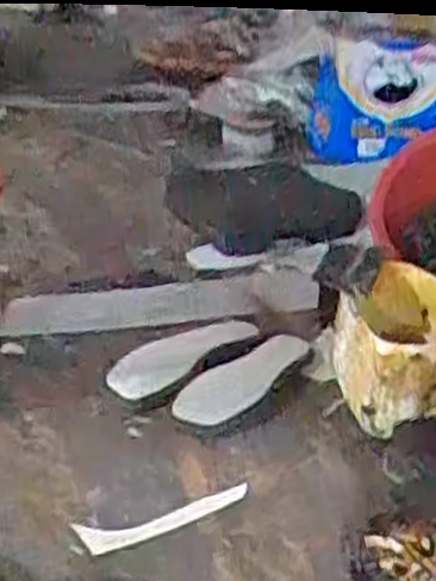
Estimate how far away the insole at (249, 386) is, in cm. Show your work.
Edge pixels: (173, 416), (310, 344)
Actual size ≈ 17.1 cm
Size in the image = √((310 − 173)² + (416 − 344)²) = 155 px
Focal length ≈ 930 px
Distance from the camera = focal length × actual size ÷ size in the image = 930 × 17.1 ÷ 155 = 102.6 cm
